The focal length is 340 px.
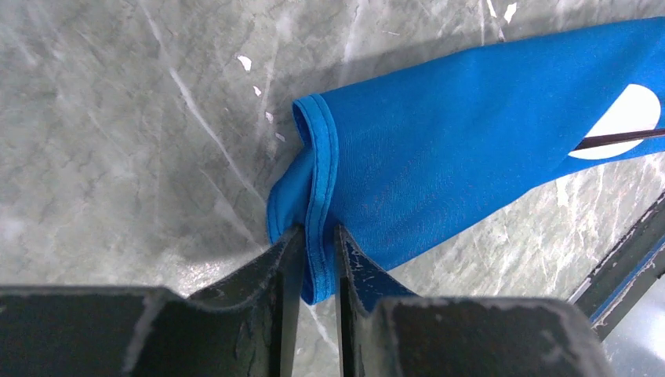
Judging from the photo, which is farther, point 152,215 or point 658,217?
point 658,217

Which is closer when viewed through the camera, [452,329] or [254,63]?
[452,329]

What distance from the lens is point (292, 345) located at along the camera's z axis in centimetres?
11.5

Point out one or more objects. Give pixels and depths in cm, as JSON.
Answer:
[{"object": "white spoon", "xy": [620, 117], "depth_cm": 18.2}, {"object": "case", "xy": [439, 149], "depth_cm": 14.5}]

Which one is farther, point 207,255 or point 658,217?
point 658,217

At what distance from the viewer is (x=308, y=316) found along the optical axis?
174 millimetres

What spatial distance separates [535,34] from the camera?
0.17 metres

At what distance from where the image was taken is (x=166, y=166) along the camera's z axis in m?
0.12

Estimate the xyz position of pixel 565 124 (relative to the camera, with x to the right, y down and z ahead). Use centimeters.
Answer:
(11.4, -3.2, 16.3)

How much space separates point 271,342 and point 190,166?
0.08 metres

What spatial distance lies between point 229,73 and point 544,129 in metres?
0.14

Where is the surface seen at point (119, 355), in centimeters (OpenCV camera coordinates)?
(-1.9, 1.5, 3.0)

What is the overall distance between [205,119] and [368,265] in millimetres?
76

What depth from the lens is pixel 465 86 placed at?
0.14 m

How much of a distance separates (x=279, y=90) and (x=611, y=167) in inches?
10.20

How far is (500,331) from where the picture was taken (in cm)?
3.2

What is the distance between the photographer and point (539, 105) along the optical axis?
0.514 feet

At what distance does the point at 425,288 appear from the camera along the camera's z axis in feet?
0.68
